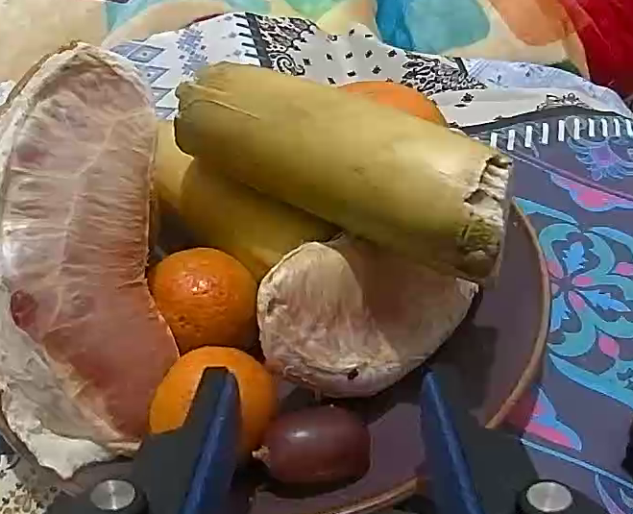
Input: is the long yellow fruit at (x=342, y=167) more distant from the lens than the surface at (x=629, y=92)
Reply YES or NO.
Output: NO
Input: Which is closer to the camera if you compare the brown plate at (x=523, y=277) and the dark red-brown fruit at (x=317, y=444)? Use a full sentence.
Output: For the brown plate at (x=523, y=277) versus the dark red-brown fruit at (x=317, y=444), closer to the camera is the dark red-brown fruit.
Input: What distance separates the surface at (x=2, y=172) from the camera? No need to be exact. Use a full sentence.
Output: The z-distance from the camera to the surface at (x=2, y=172) is 5 in.
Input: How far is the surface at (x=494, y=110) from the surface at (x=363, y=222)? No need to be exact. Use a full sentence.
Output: The direct distance between the surface at (x=494, y=110) and the surface at (x=363, y=222) works out to 7 in.
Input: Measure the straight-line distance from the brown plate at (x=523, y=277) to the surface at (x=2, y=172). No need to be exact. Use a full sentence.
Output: The segment joining the brown plate at (x=523, y=277) and the surface at (x=2, y=172) has a length of 6 in.
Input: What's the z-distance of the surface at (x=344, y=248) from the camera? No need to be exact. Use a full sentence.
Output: As far as I can tell, the surface at (x=344, y=248) is 6 in from the camera.
